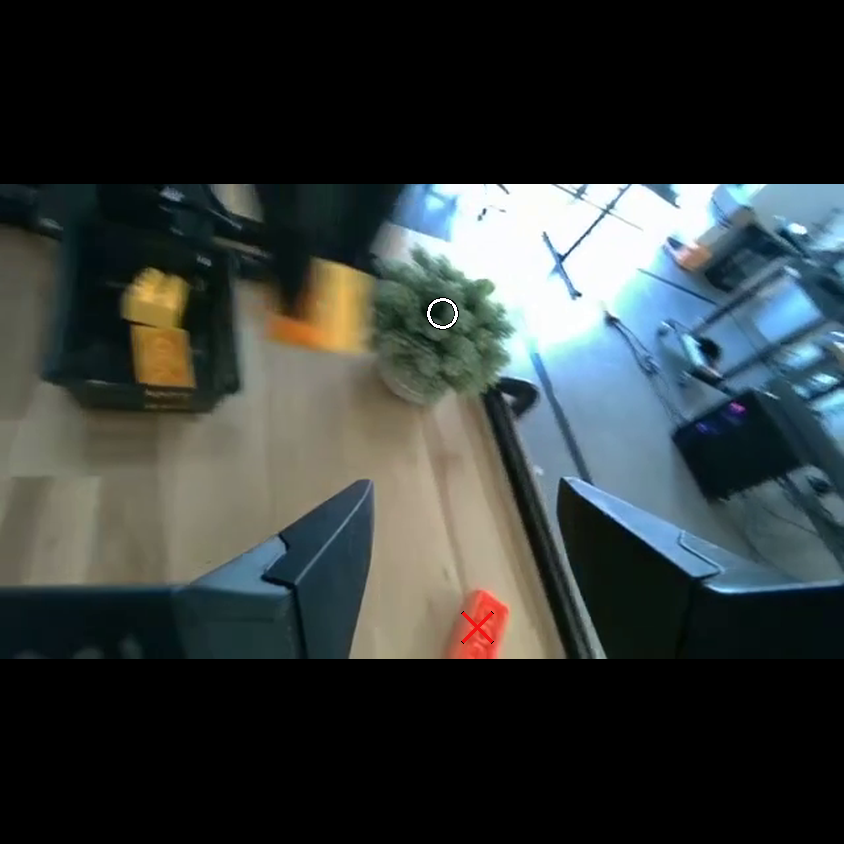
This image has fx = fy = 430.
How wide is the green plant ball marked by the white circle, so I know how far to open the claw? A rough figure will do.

12 cm

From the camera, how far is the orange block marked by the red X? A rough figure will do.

34 cm

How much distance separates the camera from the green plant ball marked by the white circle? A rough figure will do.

37 cm

